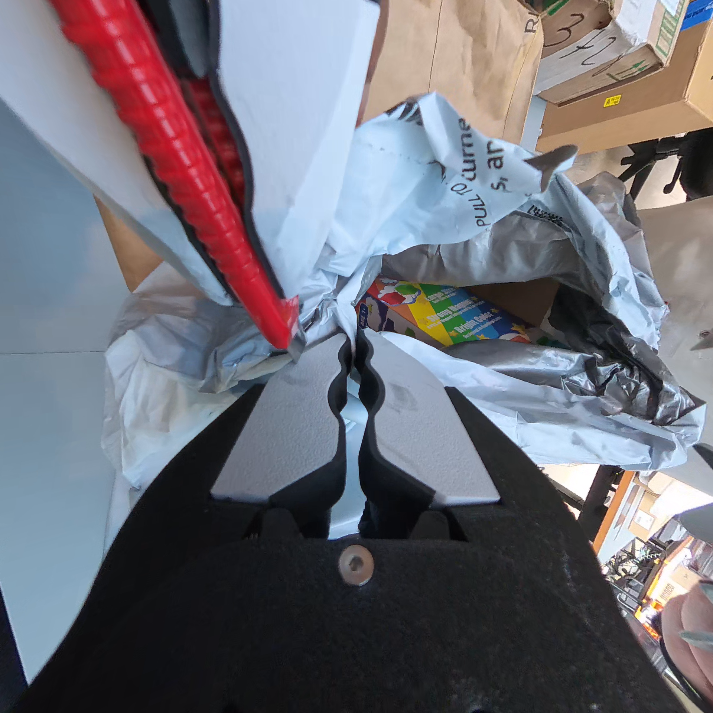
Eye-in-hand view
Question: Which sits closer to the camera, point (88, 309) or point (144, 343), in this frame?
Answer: Pretty sure it's point (144, 343).

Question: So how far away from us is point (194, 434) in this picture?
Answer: 0.15 m.

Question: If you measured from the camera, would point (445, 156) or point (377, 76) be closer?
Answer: Going with point (445, 156).

